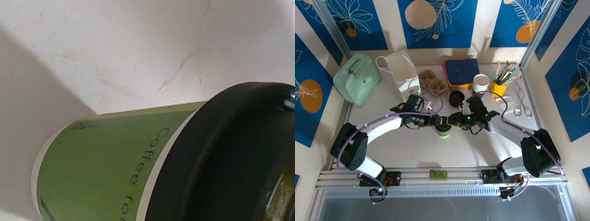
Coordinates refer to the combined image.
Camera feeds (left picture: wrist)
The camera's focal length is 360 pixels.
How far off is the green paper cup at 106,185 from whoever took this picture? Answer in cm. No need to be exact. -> 11cm
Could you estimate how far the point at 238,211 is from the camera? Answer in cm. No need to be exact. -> 7cm
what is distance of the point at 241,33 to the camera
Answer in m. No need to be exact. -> 0.27m
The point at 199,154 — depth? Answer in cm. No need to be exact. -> 8cm
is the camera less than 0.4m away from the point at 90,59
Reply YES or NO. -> YES
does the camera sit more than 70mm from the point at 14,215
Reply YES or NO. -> YES
